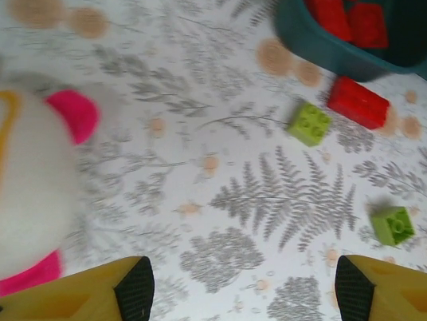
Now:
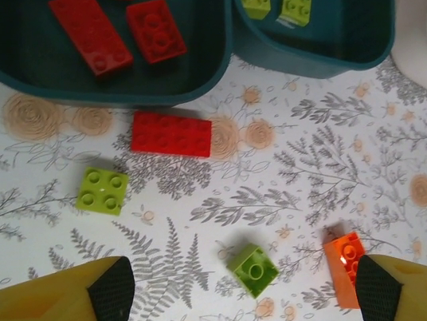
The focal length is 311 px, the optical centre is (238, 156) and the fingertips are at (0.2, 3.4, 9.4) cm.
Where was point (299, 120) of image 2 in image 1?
out of view
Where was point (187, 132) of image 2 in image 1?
[372, 103]
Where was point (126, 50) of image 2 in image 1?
[348, 33]
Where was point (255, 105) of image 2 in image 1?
[412, 104]
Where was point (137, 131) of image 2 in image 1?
[340, 89]
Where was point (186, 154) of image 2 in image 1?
[365, 119]
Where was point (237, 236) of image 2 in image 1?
[381, 198]
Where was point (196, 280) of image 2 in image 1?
[346, 219]
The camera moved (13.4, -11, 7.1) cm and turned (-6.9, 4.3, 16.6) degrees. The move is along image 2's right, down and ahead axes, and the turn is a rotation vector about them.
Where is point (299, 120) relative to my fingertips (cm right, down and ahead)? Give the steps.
Match in image 1: out of view, so can't triangulate
Estimated depth ≈ 31.9 cm
Right of the camera = (x − centre x) × depth ÷ focal length = (299 − 238) × 31.9 ÷ 311 = 6.3 cm
Down from the camera = (y − centre y) × depth ÷ focal length = (120 − 156) × 31.9 ÷ 311 = -3.7 cm
From the fingertips = (right, down, depth) − fingertips = (6.3, -3.7, 31.9) − (0.2, 3.4, 9.4) = (6.1, -7.1, 22.5) cm
Between the fingers? no
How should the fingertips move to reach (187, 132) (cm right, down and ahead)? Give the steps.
Match in image 1: (372, 103)
Lens distortion: small
With the camera's turn undone = (372, 103) rotated by (6.9, -4.3, -16.6) degrees = (324, 32)
Shift in x = 324 − 187 = 137 px
Pixels from centre = 324 − 238 = 86 px
Depth = (focal length × move right − pixels from centre × move ahead) ÷ shift = (311 × 13.4 − 86 × 7.1) ÷ 137 = (4167.4 − 610.6) ÷ 137 = 3556.8 ÷ 137 = 26.0 cm
Right of the camera = (x − centre x) × depth ÷ focal length = (187 − 238) × 26.0 ÷ 311 = -4.3 cm
Down from the camera = (y − centre y) × depth ÷ focal length = (132 − 156) × 26.0 ÷ 311 = -2.0 cm
From the fingertips = (right, down, depth) − fingertips = (-4.3, -2.0, 26.0) − (0.2, 3.4, 9.4) = (-4.5, -5.4, 16.6) cm
Between the fingers? no
